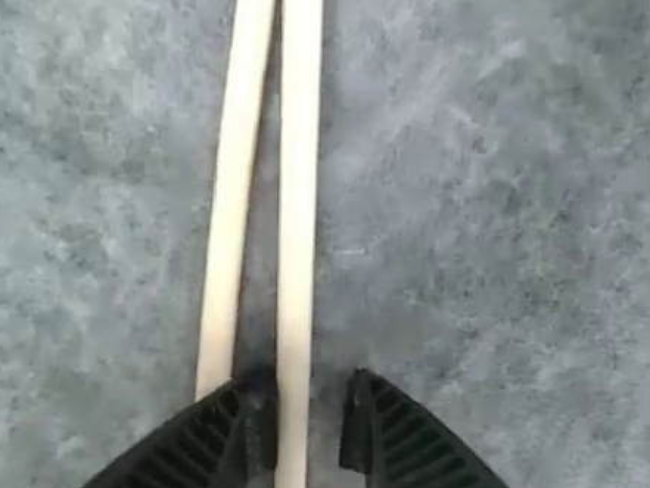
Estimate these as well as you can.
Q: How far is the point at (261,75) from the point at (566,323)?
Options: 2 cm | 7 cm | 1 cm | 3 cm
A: 7 cm
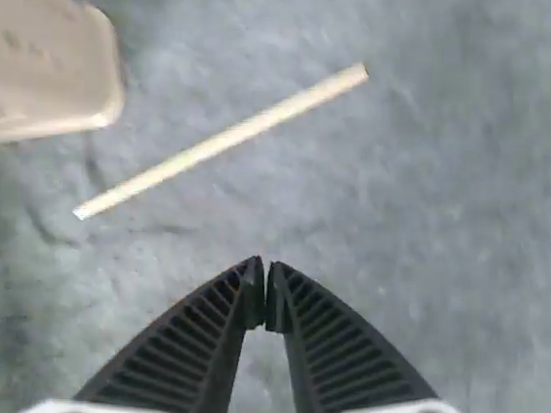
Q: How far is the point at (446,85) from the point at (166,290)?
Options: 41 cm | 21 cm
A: 21 cm
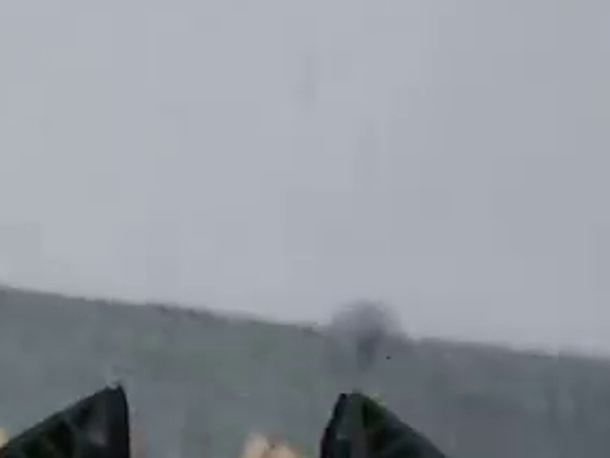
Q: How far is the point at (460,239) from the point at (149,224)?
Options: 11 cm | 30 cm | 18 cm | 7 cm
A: 18 cm
